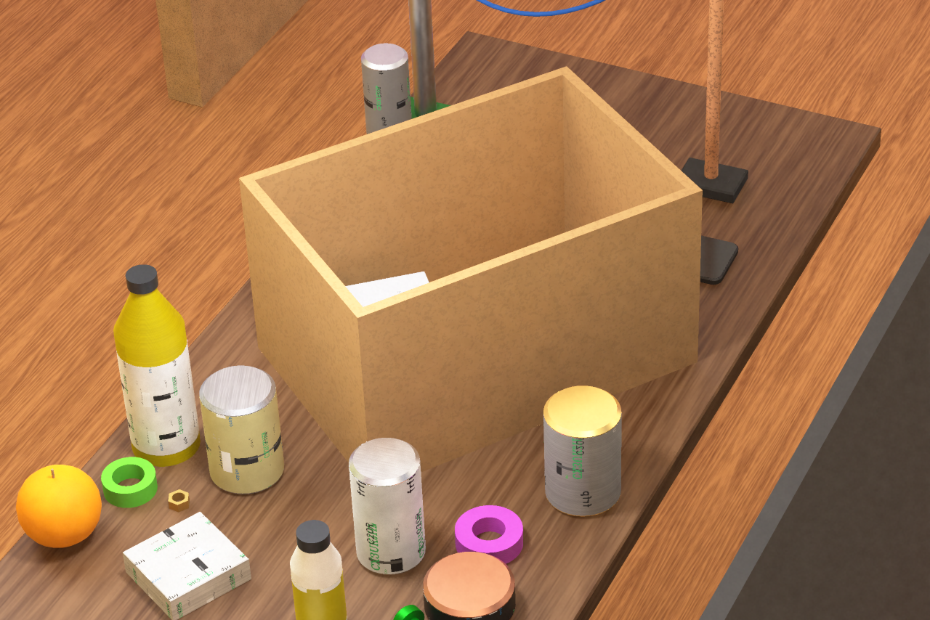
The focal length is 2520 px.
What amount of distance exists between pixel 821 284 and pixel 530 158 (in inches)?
57.48

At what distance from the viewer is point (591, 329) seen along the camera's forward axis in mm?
2501

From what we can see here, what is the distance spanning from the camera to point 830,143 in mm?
2904

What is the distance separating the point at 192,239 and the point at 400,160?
65.22 inches

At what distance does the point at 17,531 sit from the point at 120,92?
113.9 cm

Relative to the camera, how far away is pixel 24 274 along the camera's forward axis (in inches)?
163.19

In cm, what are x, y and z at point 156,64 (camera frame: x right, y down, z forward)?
(-56.5, -45.1, 462.3)

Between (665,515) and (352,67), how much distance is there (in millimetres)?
1298

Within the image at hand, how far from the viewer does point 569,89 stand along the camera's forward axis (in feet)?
8.64

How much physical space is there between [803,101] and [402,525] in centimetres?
228.5

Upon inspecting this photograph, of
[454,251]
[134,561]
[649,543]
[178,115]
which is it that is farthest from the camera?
[178,115]

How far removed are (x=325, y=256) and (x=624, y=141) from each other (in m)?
0.33

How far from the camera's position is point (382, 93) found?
2.84 m

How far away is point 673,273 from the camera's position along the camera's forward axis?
2516mm

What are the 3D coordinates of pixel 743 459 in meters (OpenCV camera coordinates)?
(0.412, 0.222, 3.731)

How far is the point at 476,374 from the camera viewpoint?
8.054 feet

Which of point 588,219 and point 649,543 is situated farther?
point 649,543

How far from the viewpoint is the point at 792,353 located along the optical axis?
3918mm

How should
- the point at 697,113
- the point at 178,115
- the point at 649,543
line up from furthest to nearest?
the point at 178,115, the point at 649,543, the point at 697,113

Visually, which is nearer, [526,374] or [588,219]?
[526,374]

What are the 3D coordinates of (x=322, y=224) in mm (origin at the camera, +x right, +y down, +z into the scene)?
(-146, -88, 2587)

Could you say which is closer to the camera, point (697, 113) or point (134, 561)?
point (134, 561)

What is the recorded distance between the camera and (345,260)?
2.63 metres
